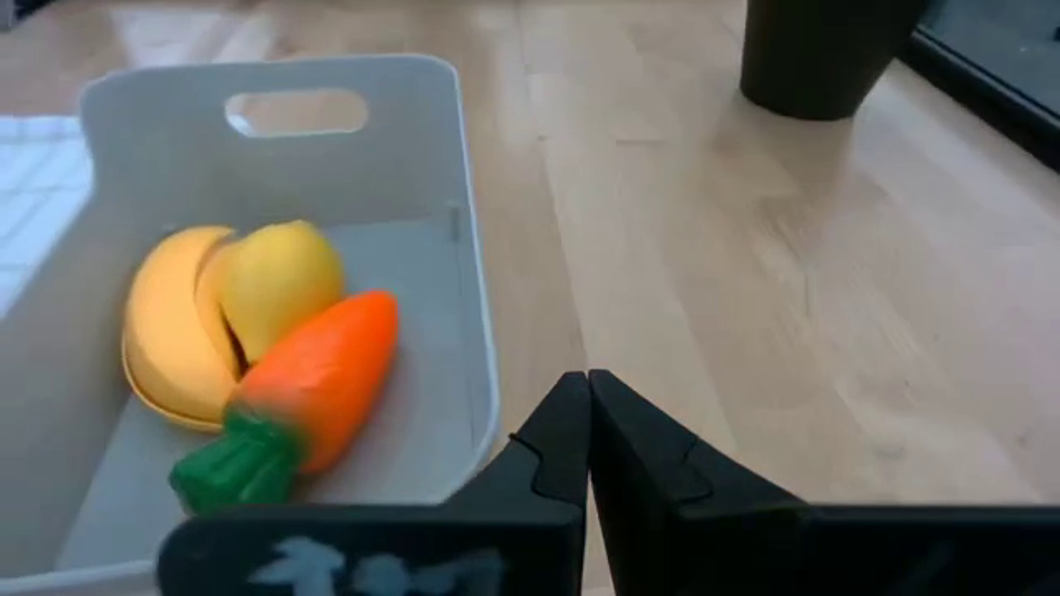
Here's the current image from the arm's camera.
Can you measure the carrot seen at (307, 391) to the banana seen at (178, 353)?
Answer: 5.4 cm
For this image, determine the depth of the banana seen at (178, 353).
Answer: 18.2 cm
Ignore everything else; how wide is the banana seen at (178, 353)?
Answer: 3.5 cm
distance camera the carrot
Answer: 16.7 cm
